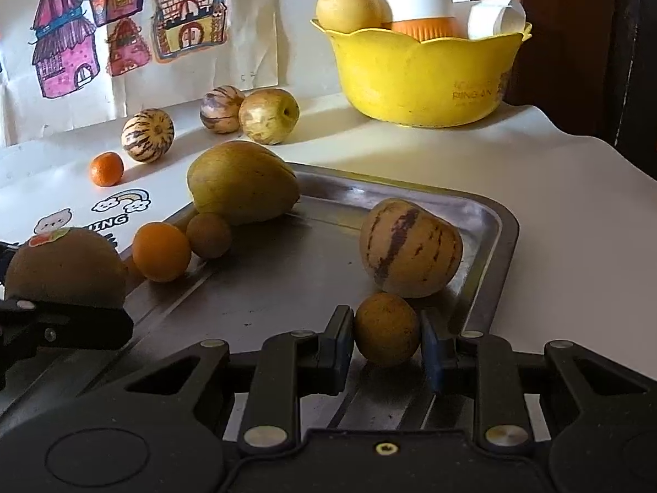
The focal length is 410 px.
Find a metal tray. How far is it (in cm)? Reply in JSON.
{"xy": [288, 270], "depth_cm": 22.0}
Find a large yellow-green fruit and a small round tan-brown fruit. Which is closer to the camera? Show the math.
Large yellow-green fruit: at (239, 180), depth ≈ 22.7 cm
Small round tan-brown fruit: at (386, 322), depth ≈ 13.9 cm
Depths: 13.9 < 22.7
Answer: small round tan-brown fruit
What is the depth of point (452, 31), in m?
0.358
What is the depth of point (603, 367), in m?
0.076
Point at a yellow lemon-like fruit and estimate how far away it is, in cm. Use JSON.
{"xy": [347, 6], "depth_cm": 31.9}
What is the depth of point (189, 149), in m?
0.366
